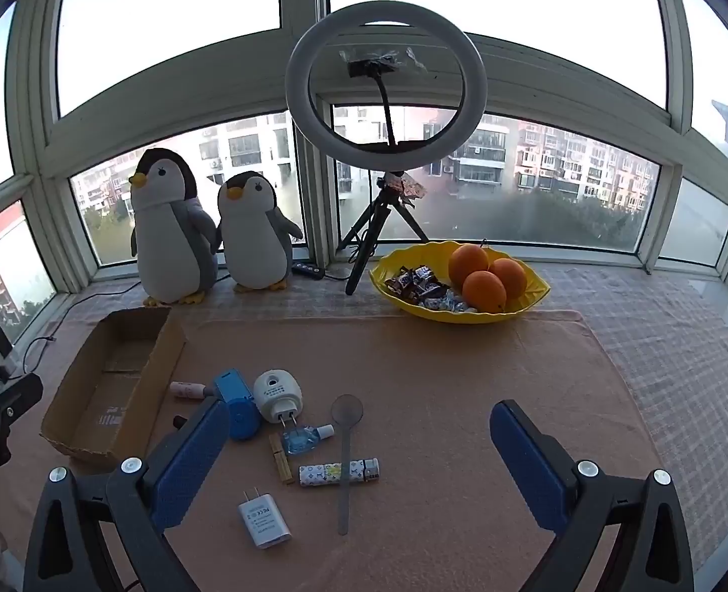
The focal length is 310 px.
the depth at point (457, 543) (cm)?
21.3 cm
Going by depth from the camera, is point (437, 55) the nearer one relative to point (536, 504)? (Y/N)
N
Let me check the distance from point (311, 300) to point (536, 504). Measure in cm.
48.6 cm
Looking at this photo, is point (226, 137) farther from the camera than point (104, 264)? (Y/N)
N
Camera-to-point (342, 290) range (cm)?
54.7 cm
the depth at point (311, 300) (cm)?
52.7 cm
